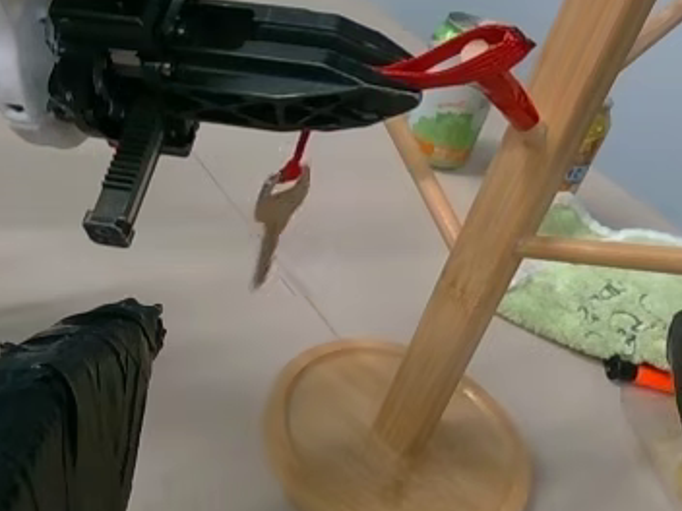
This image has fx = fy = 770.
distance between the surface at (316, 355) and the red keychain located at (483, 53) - 20.9 cm.
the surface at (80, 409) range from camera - 7.3 cm.
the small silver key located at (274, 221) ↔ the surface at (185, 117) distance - 6.8 cm.
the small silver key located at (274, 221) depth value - 28.9 cm.
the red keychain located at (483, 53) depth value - 21.3 cm.
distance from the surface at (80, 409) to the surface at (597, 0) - 20.6 cm.
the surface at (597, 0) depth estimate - 22.8 cm.
